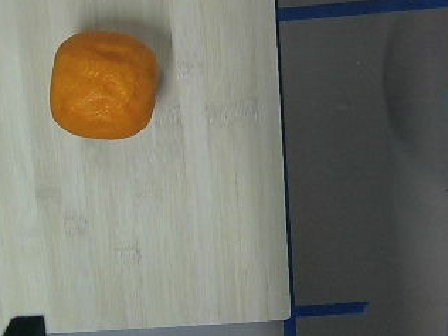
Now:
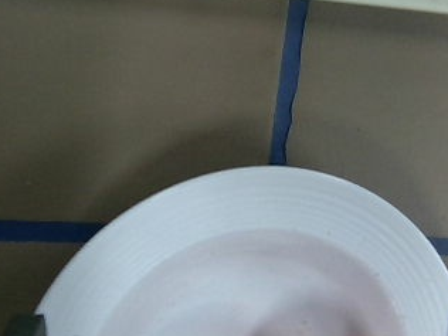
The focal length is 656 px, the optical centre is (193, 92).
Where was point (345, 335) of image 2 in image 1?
out of view
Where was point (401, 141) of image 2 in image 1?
out of view
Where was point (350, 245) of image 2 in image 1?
out of view
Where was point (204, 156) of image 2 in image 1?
out of view
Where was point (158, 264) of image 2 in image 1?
out of view
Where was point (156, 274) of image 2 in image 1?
out of view
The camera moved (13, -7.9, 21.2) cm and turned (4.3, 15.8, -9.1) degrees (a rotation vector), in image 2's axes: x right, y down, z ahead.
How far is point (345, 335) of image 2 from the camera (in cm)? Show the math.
Match in image 1: out of view, so can't triangulate
Depth ≈ 35.2 cm
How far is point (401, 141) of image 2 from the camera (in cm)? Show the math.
Match in image 1: out of view, so can't triangulate
Depth ≈ 35.7 cm
